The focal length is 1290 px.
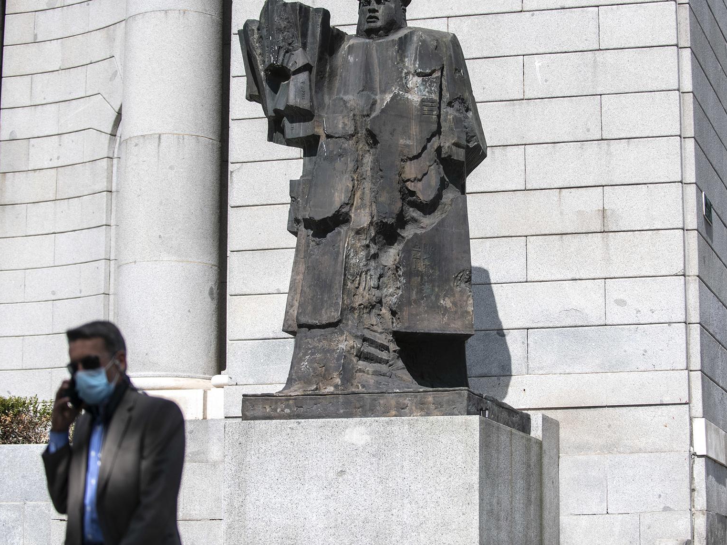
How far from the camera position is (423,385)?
8.70 m

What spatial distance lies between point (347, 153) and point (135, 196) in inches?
215

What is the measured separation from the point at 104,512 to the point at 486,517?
3.48 metres

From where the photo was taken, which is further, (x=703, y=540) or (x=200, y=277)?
(x=200, y=277)

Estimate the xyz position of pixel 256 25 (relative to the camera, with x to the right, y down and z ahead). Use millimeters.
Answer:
(-743, -1715, 8987)

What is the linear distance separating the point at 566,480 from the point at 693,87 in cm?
397

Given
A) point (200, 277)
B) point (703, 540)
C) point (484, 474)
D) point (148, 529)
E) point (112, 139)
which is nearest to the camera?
point (148, 529)

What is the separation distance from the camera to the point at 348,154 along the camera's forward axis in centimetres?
870

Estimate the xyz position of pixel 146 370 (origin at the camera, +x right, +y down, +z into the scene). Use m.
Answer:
(-2.22, 1.00, 13.25)

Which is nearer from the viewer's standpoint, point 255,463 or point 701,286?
point 255,463

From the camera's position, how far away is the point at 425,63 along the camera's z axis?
880 centimetres

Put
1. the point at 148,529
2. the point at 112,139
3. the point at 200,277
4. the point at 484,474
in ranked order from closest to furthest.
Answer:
the point at 148,529 → the point at 484,474 → the point at 200,277 → the point at 112,139

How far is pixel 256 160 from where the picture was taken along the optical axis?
12.8 metres

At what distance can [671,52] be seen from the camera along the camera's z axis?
40.2ft

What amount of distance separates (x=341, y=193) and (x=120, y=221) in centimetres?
578

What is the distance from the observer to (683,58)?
40.3 feet

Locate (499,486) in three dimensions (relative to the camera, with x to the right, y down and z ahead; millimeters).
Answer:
(853, 1346, 8101)

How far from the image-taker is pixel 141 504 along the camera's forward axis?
4.71 meters

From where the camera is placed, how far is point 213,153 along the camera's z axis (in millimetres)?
14218

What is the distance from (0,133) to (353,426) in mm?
11151

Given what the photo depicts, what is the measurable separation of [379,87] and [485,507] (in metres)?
2.96

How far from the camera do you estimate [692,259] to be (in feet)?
38.7

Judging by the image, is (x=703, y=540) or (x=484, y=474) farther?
(x=703, y=540)
